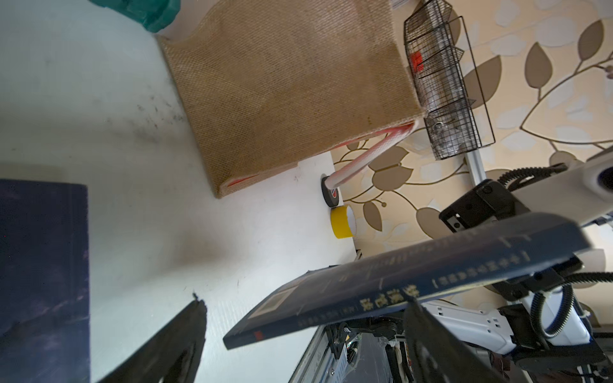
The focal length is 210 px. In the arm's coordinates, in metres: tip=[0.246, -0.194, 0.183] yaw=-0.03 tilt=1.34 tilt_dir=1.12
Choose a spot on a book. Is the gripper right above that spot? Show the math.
Book: pixel (398, 282)
Spot straight below the gripper: (115, 330)
Gap right in the image ≈ 0.015 m
Gap up in the image ≈ 0.009 m
Image right, in the arm's axes = (cos(yaw), sin(yaw)) = (cos(-0.03), sin(-0.03)) = (1.000, -0.030)
Image up, in the arm's axes = (-sin(yaw), cos(yaw)) = (0.030, 1.000)
Move = gap right * image right + gap up * image up = 0.015 * (1.000, -0.030) + 0.009 * (0.030, 1.000) = (0.015, 0.009) m
New position = tip + move = (0.246, -0.194) + (0.015, 0.009) = (0.261, -0.185) m
Length of the move = sqrt(0.015^2 + 0.009^2) = 0.017 m
Lined up (within 0.02 m)? 0.017 < 0.02, so yes
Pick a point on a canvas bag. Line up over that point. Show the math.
Canvas bag: pixel (292, 99)
Spot straight below the gripper: (115, 330)
Gap right in the image ≈ 0.020 m
Gap up in the image ≈ 0.205 m
Image right, in the arm's axes = (cos(yaw), sin(yaw)) = (cos(-0.03), sin(-0.03)) = (1.000, -0.030)
Image up, in the arm's axes = (-sin(yaw), cos(yaw)) = (0.030, 1.000)
Move = gap right * image right + gap up * image up = 0.020 * (1.000, -0.030) + 0.205 * (0.030, 1.000) = (0.026, 0.204) m
New position = tip + move = (0.246, -0.194) + (0.026, 0.204) = (0.272, 0.010) m
Length of the move = sqrt(0.026^2 + 0.204^2) = 0.206 m
Lined up before the move (within 0.02 m)? 0.206 >= 0.02, so no
